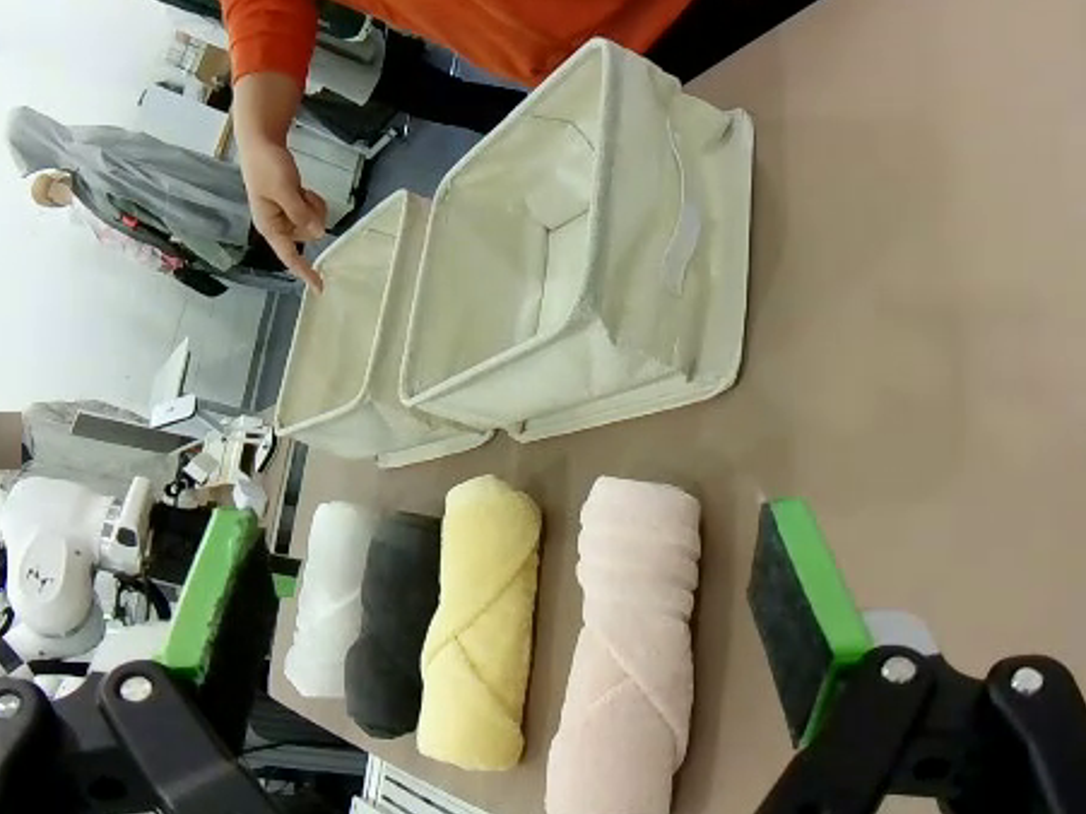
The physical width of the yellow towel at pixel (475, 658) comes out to 0.07m.
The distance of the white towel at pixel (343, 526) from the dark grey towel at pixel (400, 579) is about 0.18m.
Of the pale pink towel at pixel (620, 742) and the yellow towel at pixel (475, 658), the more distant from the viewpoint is the yellow towel.
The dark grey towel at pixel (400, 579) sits 0.74m from the camera.
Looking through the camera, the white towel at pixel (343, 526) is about 0.90m away.
